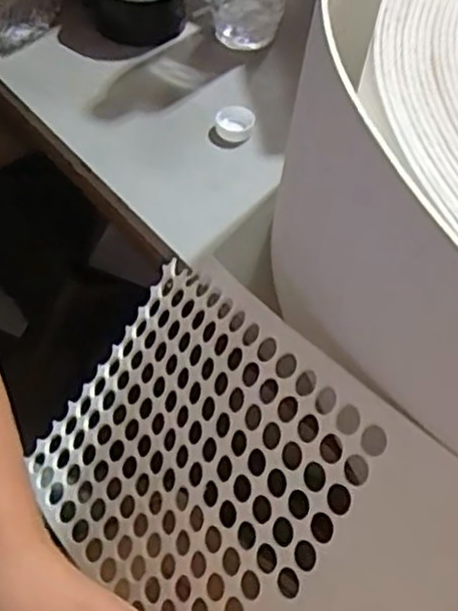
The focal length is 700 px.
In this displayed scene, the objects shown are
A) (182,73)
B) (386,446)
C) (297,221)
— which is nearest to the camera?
(386,446)

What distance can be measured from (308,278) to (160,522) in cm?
16.7

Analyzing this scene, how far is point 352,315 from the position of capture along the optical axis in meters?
0.356

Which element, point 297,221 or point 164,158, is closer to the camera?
point 297,221

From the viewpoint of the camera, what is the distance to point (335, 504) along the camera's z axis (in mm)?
338

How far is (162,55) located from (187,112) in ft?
0.291

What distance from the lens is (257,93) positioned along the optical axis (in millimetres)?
622

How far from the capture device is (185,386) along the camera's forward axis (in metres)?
0.431

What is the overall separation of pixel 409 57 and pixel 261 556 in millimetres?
253

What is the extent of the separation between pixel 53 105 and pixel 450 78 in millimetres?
381

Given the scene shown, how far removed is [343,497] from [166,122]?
0.378 m

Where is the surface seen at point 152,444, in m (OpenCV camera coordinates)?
(-0.047, 0.086, 0.436)

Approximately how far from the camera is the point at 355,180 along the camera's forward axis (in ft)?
1.031

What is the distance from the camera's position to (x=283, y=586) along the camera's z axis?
1.144 ft

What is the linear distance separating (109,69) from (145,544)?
1.401ft

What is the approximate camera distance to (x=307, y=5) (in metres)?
0.752

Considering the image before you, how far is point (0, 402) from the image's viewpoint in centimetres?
39.8

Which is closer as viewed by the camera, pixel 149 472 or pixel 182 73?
pixel 149 472

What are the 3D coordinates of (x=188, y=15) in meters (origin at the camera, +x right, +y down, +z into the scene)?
(-0.041, -0.293, 0.700)

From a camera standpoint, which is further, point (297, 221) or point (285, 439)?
point (297, 221)

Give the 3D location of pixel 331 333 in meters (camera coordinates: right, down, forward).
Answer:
(0.055, 0.015, 0.379)

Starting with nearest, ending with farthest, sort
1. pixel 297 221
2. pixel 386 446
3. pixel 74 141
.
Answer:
1. pixel 386 446
2. pixel 297 221
3. pixel 74 141

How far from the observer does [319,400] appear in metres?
0.356
